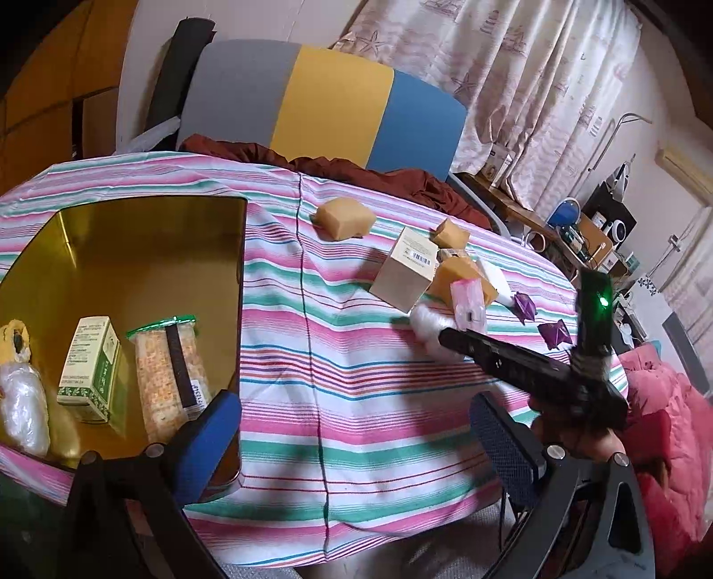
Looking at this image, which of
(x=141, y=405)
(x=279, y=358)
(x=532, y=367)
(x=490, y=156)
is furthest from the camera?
(x=490, y=156)

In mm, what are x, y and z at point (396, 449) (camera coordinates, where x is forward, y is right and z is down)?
(193, 33, 107)

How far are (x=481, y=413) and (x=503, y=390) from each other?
22.1cm

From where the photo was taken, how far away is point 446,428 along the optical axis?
0.711ft

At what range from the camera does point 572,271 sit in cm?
165.7

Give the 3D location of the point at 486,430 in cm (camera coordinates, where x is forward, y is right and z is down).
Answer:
(9.0, 5.1, 4.6)

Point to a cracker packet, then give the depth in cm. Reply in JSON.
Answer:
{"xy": [169, 369], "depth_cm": 14.7}

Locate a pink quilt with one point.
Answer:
[668, 401]

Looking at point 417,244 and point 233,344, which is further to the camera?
point 417,244

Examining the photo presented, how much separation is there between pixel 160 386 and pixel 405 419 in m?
0.18

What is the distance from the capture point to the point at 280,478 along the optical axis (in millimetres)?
150

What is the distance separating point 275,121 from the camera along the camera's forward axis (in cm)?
78.0

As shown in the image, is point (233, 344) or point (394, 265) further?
point (394, 265)

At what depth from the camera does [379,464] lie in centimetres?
18.1

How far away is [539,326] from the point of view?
40.7 cm

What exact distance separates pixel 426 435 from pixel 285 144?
1007 millimetres

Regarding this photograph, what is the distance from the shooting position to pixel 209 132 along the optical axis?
28.96 inches

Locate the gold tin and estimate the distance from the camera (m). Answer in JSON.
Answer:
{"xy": [133, 250], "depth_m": 0.234}

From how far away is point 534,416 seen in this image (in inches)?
10.31

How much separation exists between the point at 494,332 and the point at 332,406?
26.2cm
